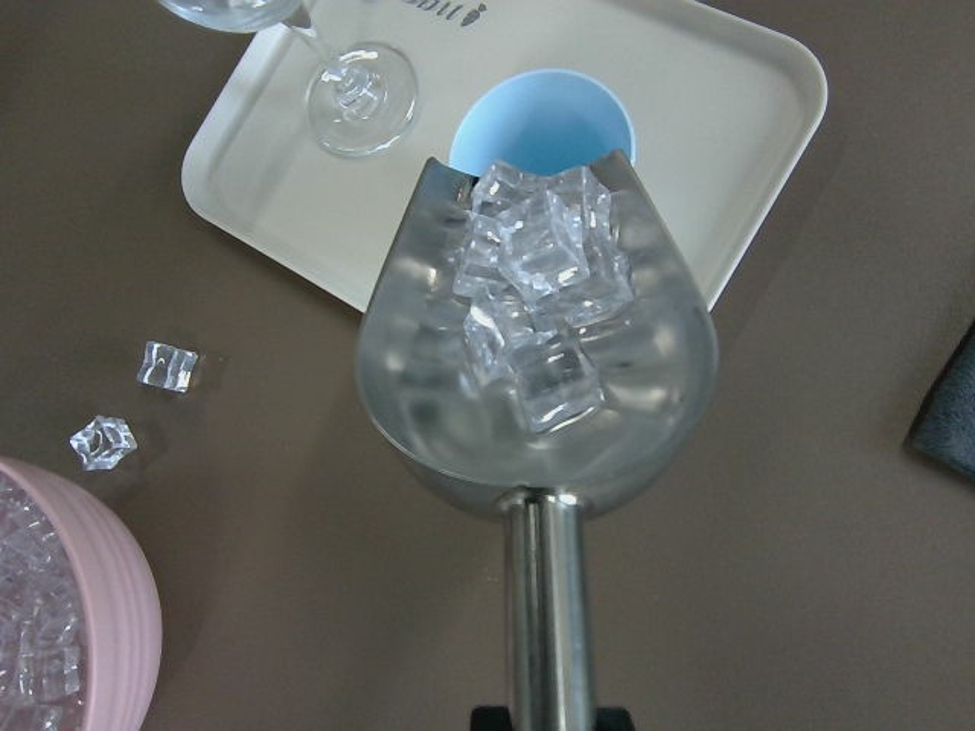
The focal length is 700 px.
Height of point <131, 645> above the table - 7 cm
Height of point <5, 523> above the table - 7 cm
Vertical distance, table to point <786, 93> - 0 cm
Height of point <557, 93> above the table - 7 cm
